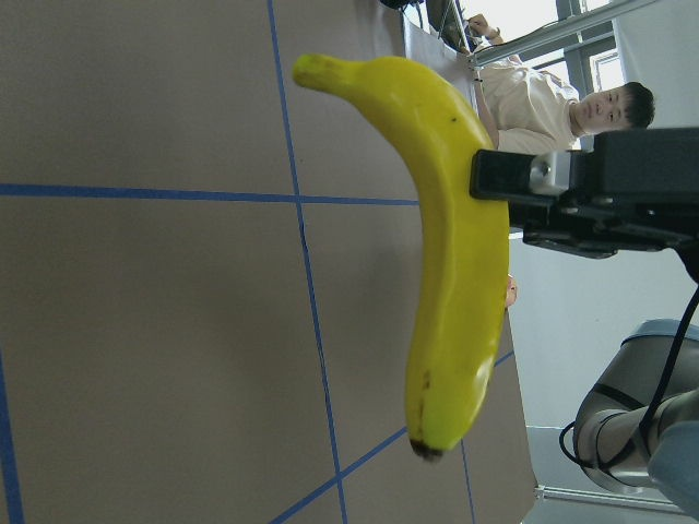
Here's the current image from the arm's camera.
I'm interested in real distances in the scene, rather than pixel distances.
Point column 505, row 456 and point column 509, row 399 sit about 14 centimeters from each other.
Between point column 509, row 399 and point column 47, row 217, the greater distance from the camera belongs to point column 509, row 399.
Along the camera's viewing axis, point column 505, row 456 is 122 centimeters out.
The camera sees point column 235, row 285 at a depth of 60 centimeters.
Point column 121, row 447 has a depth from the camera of 47 centimeters.
